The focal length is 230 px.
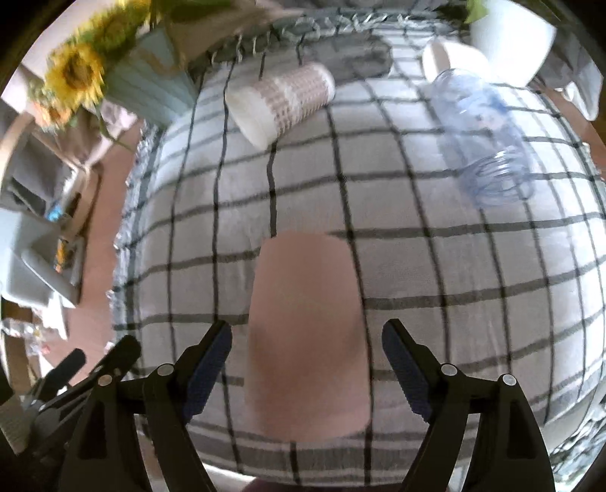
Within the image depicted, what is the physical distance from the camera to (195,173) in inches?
9.20

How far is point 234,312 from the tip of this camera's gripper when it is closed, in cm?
8.0

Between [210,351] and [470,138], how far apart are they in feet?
0.881

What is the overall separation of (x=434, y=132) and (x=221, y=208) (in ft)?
0.725

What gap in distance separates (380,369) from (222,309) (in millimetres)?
133

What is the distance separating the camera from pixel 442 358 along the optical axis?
0.135 meters

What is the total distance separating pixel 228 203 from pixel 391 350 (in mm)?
186

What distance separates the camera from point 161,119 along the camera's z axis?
0.271 m

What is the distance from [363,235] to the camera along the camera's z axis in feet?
0.561

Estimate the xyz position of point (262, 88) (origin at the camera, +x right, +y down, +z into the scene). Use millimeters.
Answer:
(-38, -147, 158)

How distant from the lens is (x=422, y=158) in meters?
0.173

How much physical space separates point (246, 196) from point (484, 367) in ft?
0.817

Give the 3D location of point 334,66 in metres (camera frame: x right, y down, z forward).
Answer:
(0.030, -0.214, 0.190)

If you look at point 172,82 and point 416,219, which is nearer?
point 416,219

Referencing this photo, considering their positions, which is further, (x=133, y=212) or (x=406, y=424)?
(x=133, y=212)

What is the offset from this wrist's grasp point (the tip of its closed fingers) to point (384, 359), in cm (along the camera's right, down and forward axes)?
(5.3, 3.3, 1.7)

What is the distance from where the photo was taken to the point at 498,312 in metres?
0.130

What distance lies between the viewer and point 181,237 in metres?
0.215

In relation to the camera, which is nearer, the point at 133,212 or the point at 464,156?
the point at 464,156

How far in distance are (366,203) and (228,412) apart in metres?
0.211

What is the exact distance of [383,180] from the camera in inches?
6.98

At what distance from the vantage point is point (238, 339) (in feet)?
0.578

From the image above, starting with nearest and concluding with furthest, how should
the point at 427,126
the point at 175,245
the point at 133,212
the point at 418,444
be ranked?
the point at 418,444 → the point at 427,126 → the point at 175,245 → the point at 133,212

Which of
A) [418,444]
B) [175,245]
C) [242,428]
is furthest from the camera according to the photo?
[175,245]

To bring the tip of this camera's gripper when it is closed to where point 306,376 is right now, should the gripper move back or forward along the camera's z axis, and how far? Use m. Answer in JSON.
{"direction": "back", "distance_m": 0.023}

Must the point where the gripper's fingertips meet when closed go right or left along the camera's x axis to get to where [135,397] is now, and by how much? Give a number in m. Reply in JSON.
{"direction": "left", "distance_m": 0.062}

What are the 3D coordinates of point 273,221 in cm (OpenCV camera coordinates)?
(-2.8, -3.2, 19.3)
